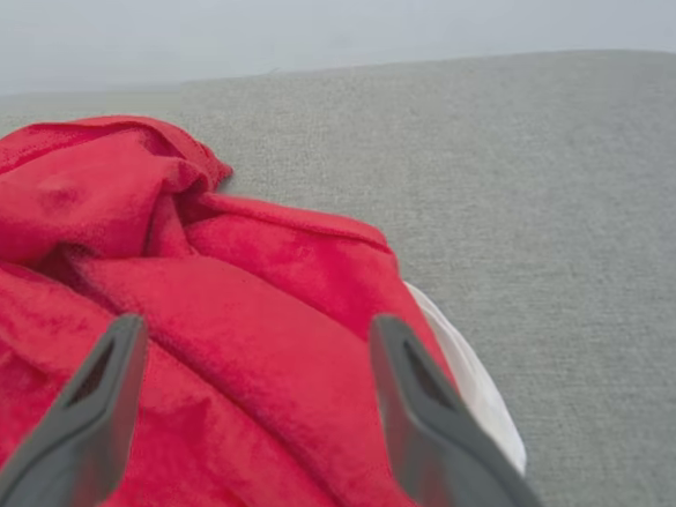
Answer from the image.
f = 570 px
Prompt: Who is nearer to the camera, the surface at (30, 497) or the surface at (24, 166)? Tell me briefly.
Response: The surface at (30, 497) is nearer.

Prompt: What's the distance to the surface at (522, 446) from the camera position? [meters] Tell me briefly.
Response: Its depth is about 0.210 metres.

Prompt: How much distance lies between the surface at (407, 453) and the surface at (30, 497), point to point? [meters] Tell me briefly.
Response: Around 0.053 metres.

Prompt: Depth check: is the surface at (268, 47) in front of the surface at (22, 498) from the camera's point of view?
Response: nope

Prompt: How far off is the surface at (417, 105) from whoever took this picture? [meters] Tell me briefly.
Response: That's 0.385 metres.

